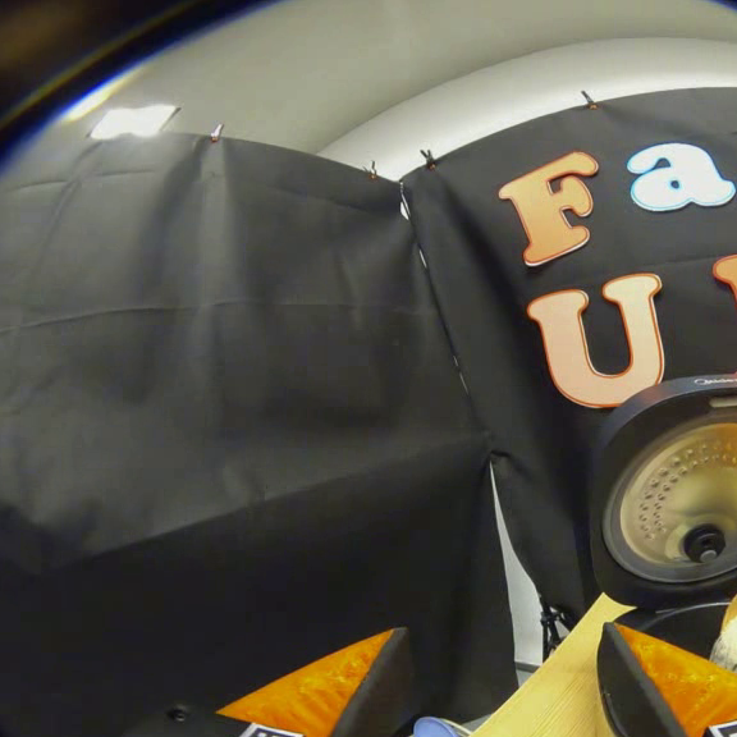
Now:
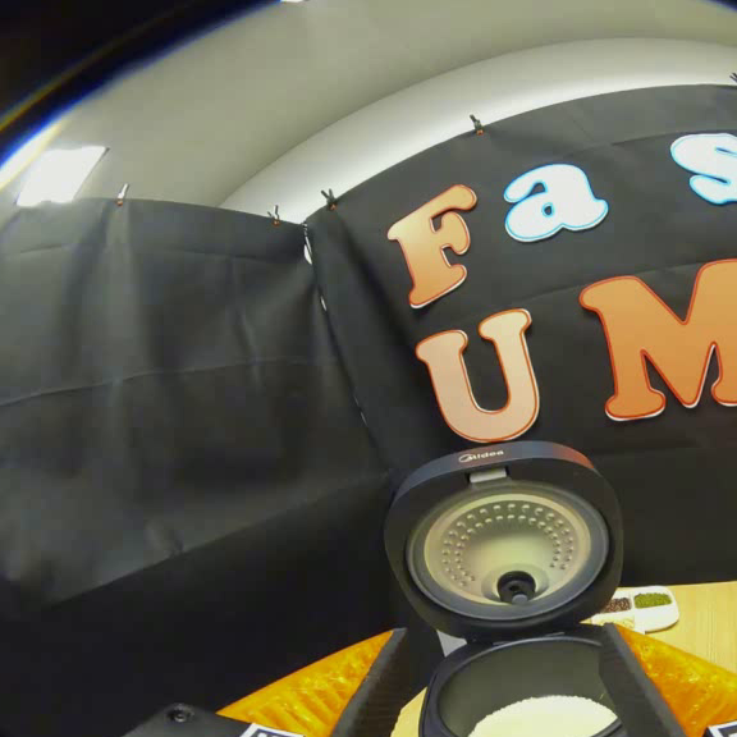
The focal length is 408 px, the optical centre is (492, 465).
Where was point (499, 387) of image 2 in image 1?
[621, 350]
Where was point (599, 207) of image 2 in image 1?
[727, 187]
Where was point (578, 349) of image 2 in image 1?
[709, 319]
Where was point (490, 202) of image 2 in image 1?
[612, 171]
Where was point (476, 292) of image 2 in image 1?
[599, 255]
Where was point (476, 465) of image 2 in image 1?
[716, 388]
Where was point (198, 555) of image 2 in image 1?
[277, 506]
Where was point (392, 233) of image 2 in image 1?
[504, 192]
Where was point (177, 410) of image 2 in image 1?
[268, 343]
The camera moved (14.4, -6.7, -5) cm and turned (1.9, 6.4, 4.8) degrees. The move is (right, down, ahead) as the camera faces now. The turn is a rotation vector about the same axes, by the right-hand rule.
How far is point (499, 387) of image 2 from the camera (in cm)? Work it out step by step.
In image 1: (621, 350)
Lens distortion: too large to triangulate
Estimated depth: about 87.5 cm
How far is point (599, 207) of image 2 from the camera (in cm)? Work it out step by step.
In image 1: (727, 187)
Lens distortion: too large to triangulate
Estimated depth: about 66.2 cm
